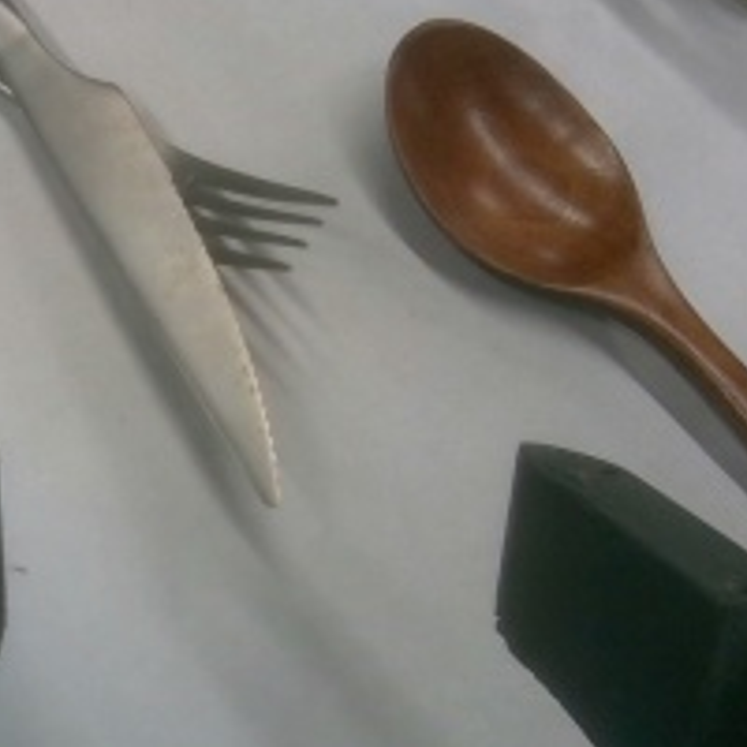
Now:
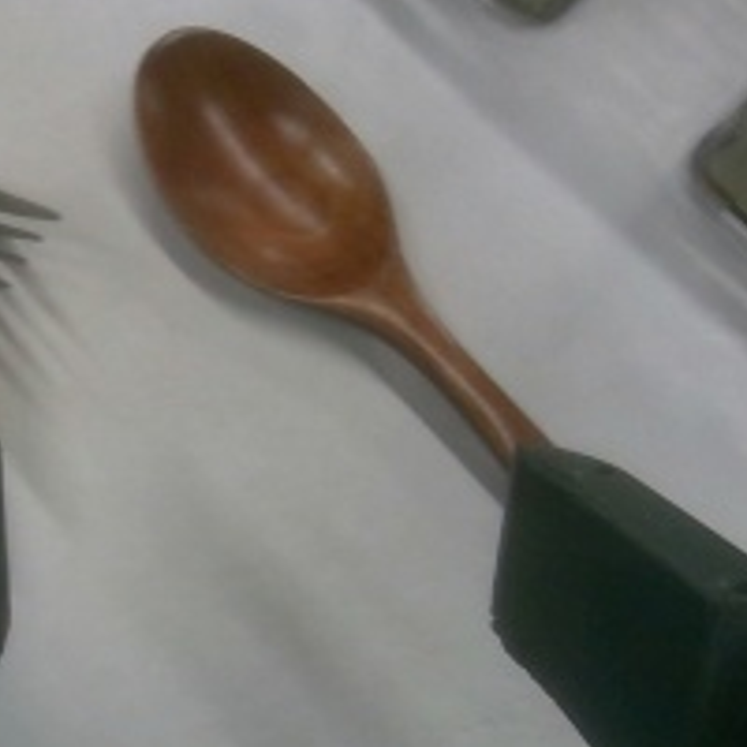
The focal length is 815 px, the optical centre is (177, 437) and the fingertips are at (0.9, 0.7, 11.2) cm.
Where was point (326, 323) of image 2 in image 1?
[567, 310]
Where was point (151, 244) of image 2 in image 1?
[390, 231]
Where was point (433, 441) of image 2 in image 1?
[676, 428]
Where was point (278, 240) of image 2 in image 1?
[522, 229]
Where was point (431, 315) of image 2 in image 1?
[682, 304]
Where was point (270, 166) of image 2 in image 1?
[516, 155]
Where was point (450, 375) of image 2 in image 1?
[701, 363]
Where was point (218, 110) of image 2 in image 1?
[465, 100]
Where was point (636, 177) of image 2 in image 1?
out of view
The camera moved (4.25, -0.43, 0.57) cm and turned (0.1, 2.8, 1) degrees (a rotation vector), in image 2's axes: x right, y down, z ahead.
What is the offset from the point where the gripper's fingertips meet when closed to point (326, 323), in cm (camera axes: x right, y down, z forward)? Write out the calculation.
In image 1: (567, 310)
Lens distortion: small
Without the rotation = (567, 310) rotated by (-0.1, -2.8, -1) degrees = (517, 308)
Shift in x = 517 - 326 = 191 px
Pixels from centre = 517 - 177 = 340 px
Depth = (focal length × move right - pixels from centre × move ahead) / shift = (815 × 4.25 - 340 × 0.57) / 191 = (3463.75 - 193.8) / 191 = 3269.95 / 191 = 17.1 cm
Right of the camera = (x - centre x) × depth / focal length = (326 - 177) × 17.1 / 815 = 3.1 cm
Down from the camera = (y - centre y) × depth / focal length = (323 - 437) × 17.1 / 815 = -2.4 cm
From the fingertips = (right, down, depth) - fingertips = (3.1, -2.4, 17.1) - (0.9, 0.7, 11.2) = (2.2, -3.1, 5.9) cm
Between the fingers? no
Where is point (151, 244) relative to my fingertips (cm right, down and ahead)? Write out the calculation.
In image 1: (390, 231)
Lens distortion: small
Without the rotation = (390, 231) rotated by (-0.1, -2.8, -1) degrees = (344, 232)
Shift in x = 344 - 151 = 193 px
Pixels from centre = 344 - 177 = 167 px
Depth = (focal length × move right - pixels from centre × move ahead) / shift = (815 × 4.25 - 167 × 0.57) / 193 = (3463.75 - 95.19) / 193 = 3368.56 / 193 = 17.5 cm
Right of the camera = (x - centre x) × depth / focal length = (151 - 177) × 17.5 / 815 = -0.6 cm
Down from the camera = (y - centre y) × depth / focal length = (244 - 437) × 17.5 / 815 = -4.1 cm
From the fingertips = (right, down, depth) - fingertips = (-0.6, -4.1, 17.5) - (0.9, 0.7, 11.2) = (-1.5, -4.8, 6.3) cm
Between the fingers? no
